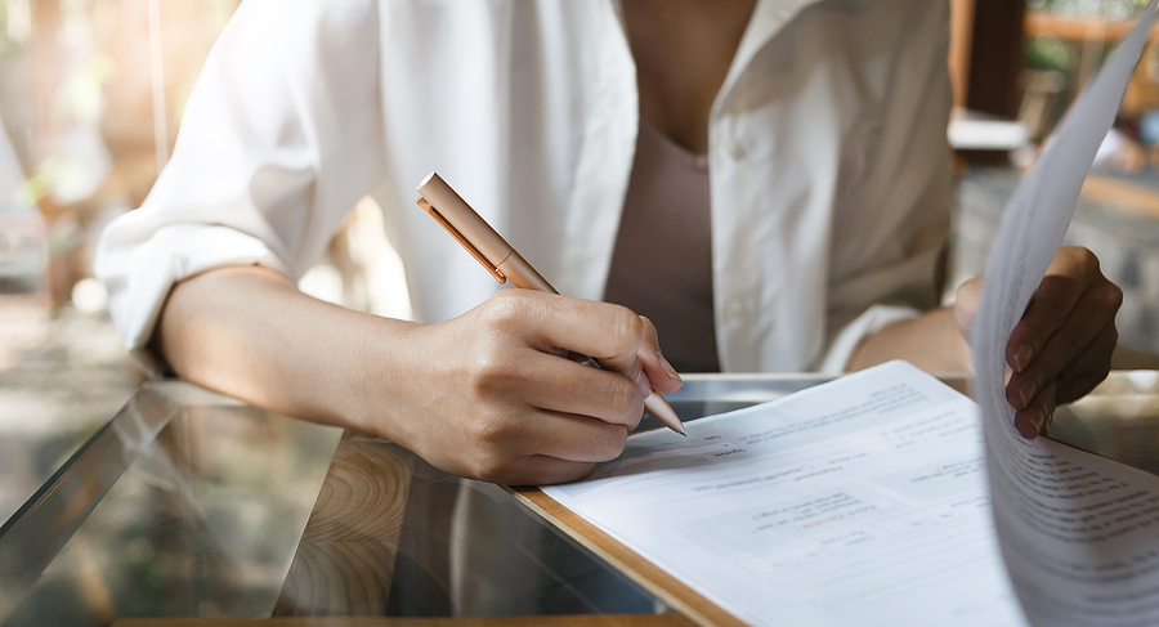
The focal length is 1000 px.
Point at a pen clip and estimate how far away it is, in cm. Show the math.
Pixel: (462, 240)
Endpoints: (419, 197), (505, 282)
Span in the image = √((505 − 419)² + (282 − 197)²) = 121 px
True span ≈ 4.4 cm
Distance from the camera = focal length × true span ÷ span in the image = 1000 × 4.4 ÷ 121 = 36.4 cm
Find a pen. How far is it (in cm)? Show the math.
Pixel: (506, 263)
Endpoints: (419, 183), (684, 433)
Span in the image = √((684 − 419)² + (433 − 183)²) = 364 px
True span ≈ 13.2 cm
Distance from the camera = focal length × true span ÷ span in the image = 1000 × 13.2 ÷ 364 = 36.3 cm
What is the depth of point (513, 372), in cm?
32.1
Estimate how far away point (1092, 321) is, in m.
0.39
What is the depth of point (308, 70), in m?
0.50
